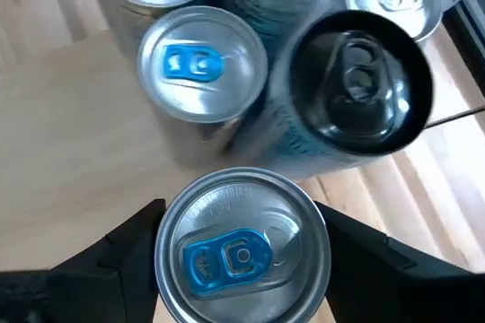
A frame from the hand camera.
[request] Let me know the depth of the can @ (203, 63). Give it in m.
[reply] 0.119 m.
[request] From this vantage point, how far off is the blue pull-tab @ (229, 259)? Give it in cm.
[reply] 8.0 cm.
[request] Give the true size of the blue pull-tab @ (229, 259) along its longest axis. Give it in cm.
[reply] 2.4 cm.
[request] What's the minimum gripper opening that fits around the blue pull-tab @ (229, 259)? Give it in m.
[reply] 0.013 m.
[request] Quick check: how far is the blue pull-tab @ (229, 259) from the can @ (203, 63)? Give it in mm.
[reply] 78 mm.
